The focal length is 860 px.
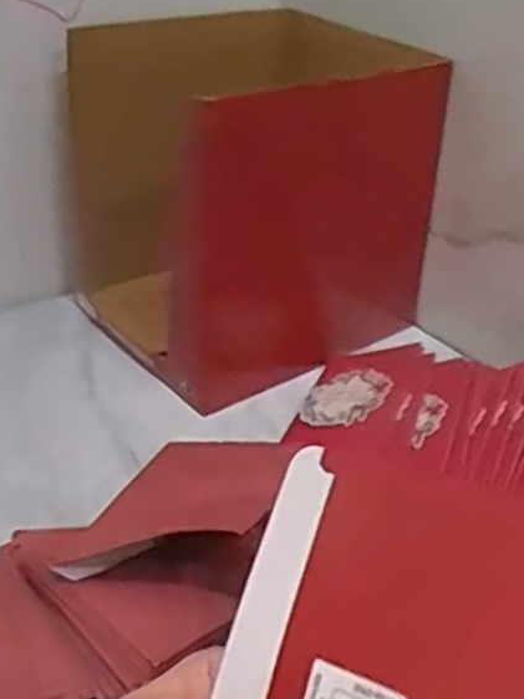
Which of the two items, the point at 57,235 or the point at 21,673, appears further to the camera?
the point at 57,235

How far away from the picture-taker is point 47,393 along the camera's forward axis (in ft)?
2.091

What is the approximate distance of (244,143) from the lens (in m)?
0.577

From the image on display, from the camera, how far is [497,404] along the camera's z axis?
0.590 metres

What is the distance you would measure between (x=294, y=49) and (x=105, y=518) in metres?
0.455

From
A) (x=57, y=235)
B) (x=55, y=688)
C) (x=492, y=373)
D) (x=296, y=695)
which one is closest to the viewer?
(x=296, y=695)

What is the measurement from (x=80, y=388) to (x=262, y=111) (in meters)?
0.240

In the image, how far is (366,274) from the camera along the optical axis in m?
0.745

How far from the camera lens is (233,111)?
544mm

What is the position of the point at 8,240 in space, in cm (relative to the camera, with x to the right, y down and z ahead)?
(-19.1, -8.4, 66.1)

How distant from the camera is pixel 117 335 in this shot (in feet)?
2.393

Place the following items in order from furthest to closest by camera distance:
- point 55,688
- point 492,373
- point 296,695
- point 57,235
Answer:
point 57,235 > point 492,373 > point 55,688 > point 296,695

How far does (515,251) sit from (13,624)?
17.21 inches

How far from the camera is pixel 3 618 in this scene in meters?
0.425

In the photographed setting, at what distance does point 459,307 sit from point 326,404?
0.163 meters

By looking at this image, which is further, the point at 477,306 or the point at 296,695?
the point at 477,306

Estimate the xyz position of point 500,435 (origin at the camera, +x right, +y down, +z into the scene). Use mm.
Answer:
(158, 56, 563)

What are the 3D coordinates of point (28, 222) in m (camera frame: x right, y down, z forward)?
(-0.178, -0.099, 0.664)

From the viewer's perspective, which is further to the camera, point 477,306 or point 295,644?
point 477,306

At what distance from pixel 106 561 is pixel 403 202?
41.0 centimetres

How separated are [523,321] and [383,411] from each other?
0.151m

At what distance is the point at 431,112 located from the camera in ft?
2.151

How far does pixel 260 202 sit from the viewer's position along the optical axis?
634mm
